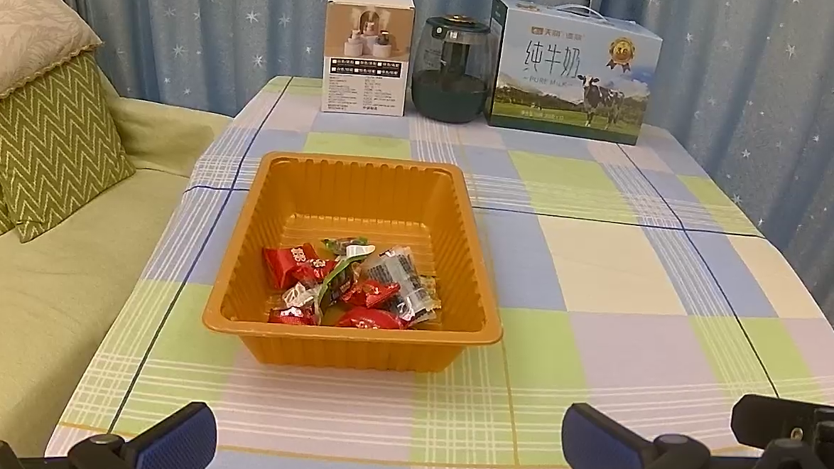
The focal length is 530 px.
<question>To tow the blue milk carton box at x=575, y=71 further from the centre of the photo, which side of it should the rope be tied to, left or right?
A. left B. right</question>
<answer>B. right</answer>
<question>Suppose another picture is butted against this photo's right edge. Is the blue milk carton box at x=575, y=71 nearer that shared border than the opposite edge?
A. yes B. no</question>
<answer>A. yes</answer>
